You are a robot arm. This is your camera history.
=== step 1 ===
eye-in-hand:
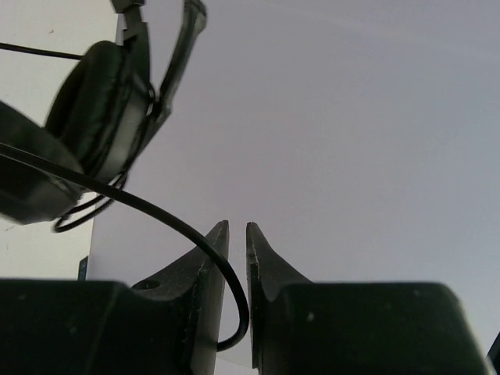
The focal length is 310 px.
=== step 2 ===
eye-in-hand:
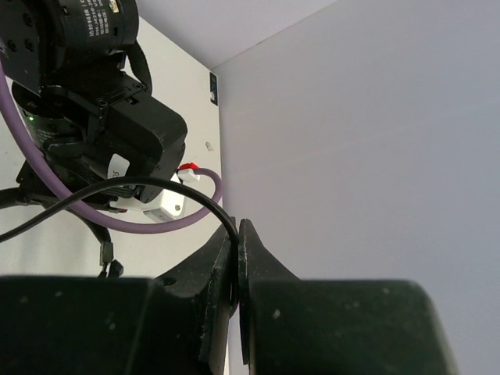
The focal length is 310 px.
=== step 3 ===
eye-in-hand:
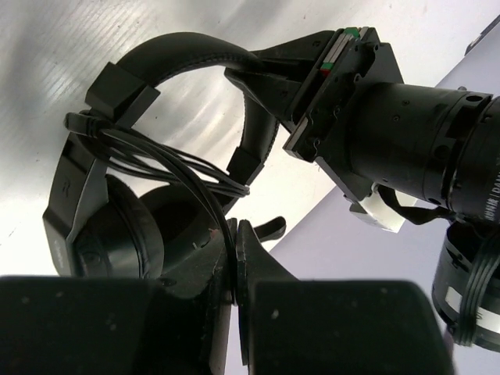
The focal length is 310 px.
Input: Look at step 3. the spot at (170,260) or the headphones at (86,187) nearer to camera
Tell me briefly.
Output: Should be the headphones at (86,187).
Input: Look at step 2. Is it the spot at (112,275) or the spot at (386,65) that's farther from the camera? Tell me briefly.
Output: The more distant is the spot at (386,65).
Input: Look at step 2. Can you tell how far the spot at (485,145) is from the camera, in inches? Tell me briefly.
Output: The camera is 22 inches from the spot at (485,145).
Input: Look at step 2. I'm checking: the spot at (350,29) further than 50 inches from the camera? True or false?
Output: False
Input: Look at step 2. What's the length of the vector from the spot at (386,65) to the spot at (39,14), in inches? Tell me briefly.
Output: They're about 27 inches apart.
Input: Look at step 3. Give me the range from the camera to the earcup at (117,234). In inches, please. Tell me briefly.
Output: That's 6 inches.
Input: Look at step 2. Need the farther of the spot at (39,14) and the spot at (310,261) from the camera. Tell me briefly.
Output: The farther one is the spot at (310,261).
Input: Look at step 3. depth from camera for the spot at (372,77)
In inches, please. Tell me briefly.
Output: It's roughly 6 inches from the lens.
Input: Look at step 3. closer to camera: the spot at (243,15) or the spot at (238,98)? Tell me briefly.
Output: The spot at (243,15) is nearer.
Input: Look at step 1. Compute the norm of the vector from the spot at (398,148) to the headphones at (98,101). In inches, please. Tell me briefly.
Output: My estimate is 23 inches.
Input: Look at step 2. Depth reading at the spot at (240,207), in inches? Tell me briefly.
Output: 33 inches from the camera.
